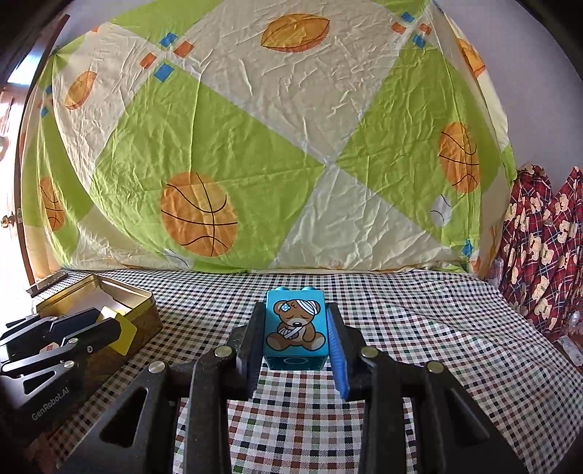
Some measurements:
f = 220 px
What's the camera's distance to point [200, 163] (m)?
Depth: 0.348 m.
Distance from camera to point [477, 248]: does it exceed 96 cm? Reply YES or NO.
NO.
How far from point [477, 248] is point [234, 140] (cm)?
Estimated: 55.9 cm.
